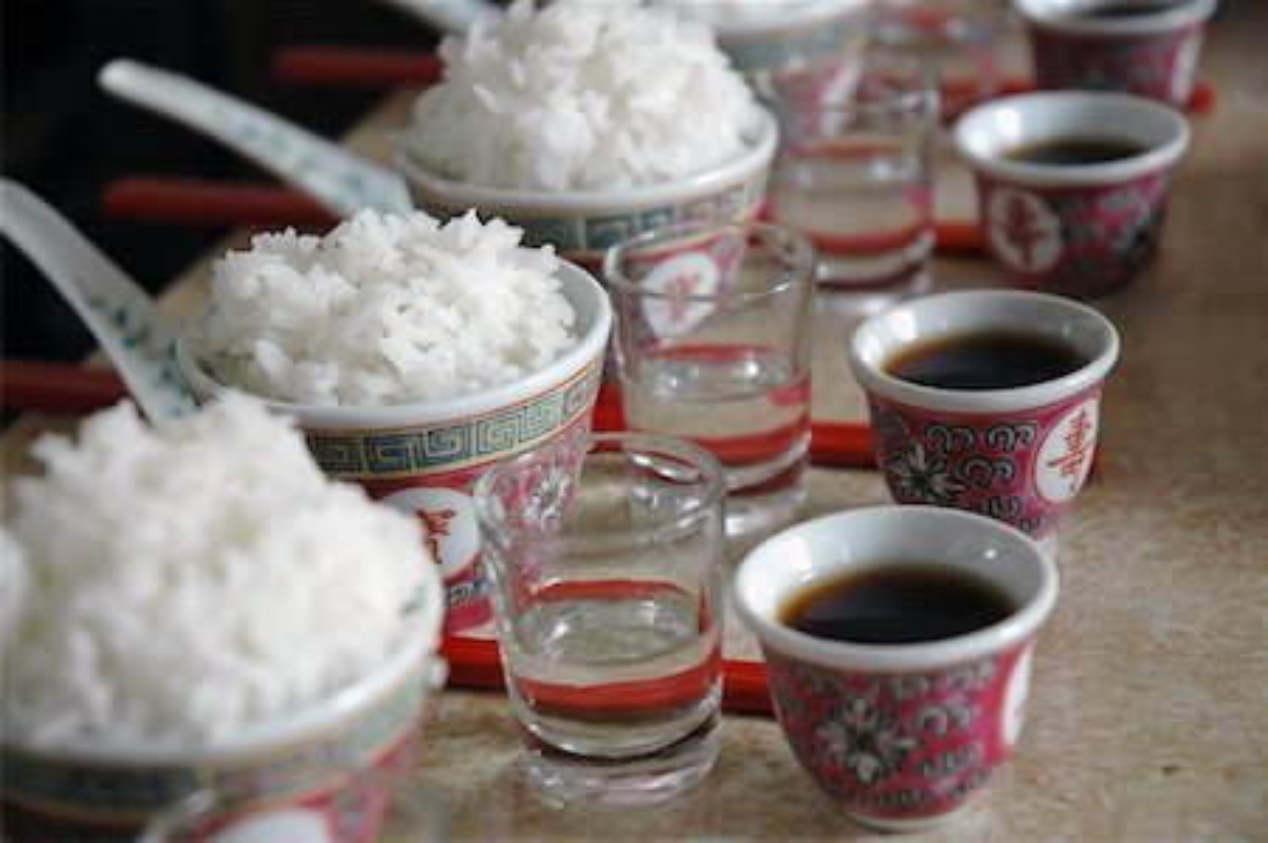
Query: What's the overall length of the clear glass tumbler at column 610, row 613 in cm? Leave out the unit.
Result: 7.7
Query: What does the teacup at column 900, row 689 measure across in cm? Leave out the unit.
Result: 6.4
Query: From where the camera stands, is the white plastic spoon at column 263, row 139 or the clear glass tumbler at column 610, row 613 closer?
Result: clear glass tumbler
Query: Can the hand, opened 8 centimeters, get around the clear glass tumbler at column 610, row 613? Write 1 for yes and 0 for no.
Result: 1
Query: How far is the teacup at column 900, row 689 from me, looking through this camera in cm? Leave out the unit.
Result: 66.7
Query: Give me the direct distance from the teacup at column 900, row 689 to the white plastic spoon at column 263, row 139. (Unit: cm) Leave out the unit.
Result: 34.7
